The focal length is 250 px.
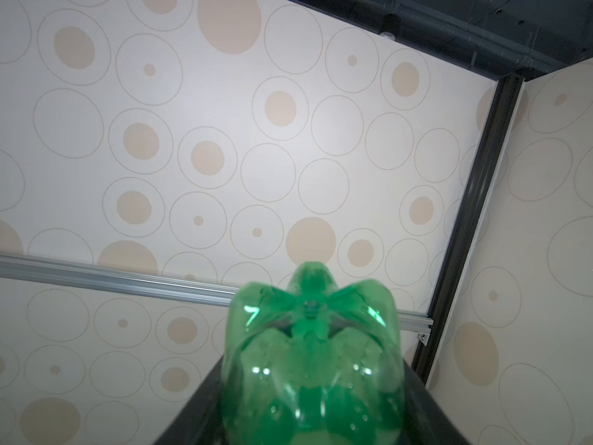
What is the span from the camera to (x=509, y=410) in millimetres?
386

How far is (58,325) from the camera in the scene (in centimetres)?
50.9

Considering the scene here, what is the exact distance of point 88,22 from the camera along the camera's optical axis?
0.420m

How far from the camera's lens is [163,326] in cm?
52.9

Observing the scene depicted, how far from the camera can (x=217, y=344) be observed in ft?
1.794

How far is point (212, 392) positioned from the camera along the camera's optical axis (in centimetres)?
6.8

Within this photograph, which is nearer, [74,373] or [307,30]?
[307,30]

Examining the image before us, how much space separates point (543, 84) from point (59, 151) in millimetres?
869

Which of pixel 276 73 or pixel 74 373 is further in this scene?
pixel 74 373

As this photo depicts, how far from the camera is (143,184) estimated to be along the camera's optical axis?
47.0 centimetres

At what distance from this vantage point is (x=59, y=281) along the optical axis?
0.470 m

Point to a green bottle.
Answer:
[313, 346]

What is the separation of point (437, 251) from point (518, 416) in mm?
286

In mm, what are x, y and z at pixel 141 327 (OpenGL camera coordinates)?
(-312, -199, -525)

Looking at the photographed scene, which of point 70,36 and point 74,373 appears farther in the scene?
point 74,373

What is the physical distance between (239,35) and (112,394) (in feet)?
2.334

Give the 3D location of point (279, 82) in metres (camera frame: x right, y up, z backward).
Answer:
(-0.030, 0.240, -0.457)

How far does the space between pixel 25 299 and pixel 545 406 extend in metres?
0.883
